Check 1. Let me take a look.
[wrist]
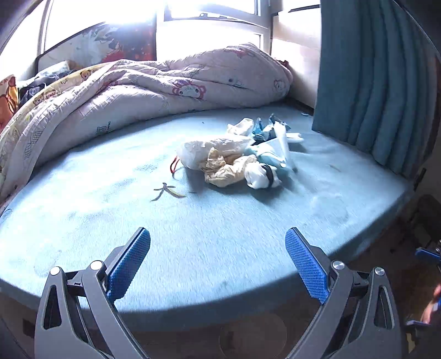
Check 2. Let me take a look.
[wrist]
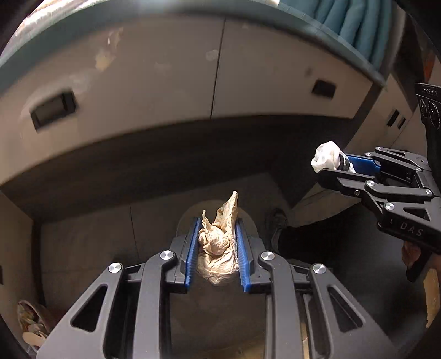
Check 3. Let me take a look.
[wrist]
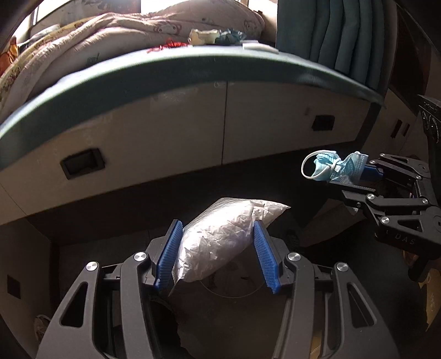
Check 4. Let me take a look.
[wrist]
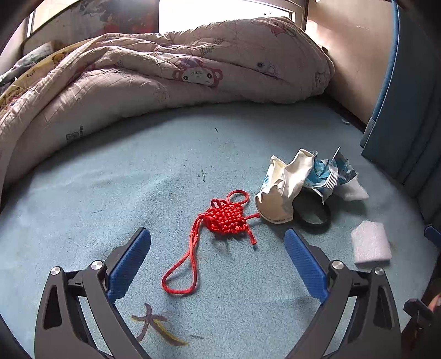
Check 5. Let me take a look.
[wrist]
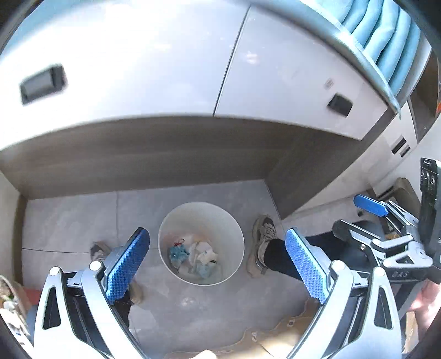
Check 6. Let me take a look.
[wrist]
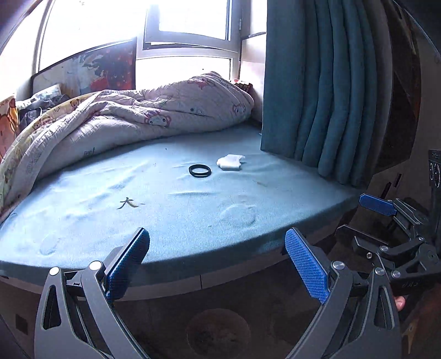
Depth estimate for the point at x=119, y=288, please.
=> 65mm.
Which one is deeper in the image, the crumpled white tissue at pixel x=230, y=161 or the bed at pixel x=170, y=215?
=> The crumpled white tissue.
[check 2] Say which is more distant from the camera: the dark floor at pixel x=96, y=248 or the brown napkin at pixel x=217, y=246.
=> The dark floor.
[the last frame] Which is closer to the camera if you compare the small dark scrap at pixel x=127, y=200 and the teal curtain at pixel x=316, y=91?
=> The small dark scrap.
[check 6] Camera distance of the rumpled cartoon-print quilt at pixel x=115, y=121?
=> 501mm.
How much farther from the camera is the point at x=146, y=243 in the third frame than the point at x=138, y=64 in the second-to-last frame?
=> 648mm.
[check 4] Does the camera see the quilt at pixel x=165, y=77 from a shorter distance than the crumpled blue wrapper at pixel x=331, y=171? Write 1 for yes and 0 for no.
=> 0
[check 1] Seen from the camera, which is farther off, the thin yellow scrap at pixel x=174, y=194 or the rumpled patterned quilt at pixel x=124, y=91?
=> The rumpled patterned quilt.
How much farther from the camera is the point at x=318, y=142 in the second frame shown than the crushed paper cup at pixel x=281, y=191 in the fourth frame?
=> 458mm.
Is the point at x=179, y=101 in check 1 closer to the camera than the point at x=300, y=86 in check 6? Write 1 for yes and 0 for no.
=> 0
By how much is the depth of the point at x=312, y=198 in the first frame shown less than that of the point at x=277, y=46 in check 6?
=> 137mm.
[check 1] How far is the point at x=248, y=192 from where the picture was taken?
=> 214mm.
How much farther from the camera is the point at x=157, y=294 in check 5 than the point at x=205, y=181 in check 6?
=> 153mm.
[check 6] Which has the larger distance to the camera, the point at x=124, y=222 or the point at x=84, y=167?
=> The point at x=84, y=167.
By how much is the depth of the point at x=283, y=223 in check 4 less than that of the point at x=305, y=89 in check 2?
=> 84mm.
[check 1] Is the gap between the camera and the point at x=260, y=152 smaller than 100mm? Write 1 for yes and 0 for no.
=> 0
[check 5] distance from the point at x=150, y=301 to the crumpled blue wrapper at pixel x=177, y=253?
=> 237mm.
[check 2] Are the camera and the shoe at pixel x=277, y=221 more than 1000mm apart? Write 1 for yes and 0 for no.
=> 0
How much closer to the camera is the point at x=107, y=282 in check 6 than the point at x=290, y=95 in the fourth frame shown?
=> 307mm.
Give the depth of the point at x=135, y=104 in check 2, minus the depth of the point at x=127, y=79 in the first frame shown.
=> -220mm.
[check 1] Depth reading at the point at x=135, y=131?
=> 408mm.
